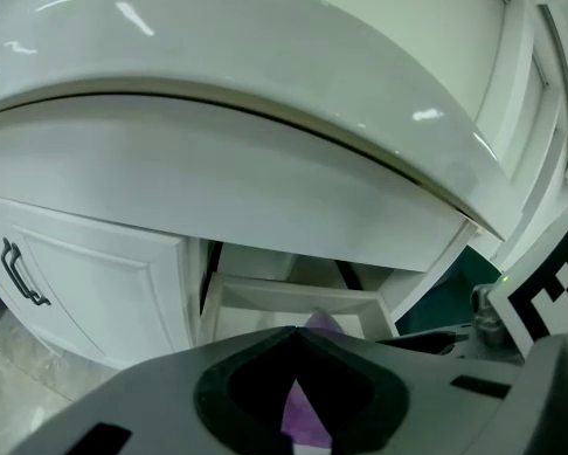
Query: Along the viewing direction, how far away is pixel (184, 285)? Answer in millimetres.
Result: About 153 millimetres.
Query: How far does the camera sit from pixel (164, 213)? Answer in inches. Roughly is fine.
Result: About 4 inches.
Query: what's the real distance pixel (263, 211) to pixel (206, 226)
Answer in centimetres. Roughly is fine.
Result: About 4 centimetres.
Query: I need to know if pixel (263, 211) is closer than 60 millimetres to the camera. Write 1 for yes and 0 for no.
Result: 0
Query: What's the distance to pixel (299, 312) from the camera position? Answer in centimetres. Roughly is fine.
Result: About 24 centimetres.
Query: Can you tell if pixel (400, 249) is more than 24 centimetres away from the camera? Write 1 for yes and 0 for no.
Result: 0
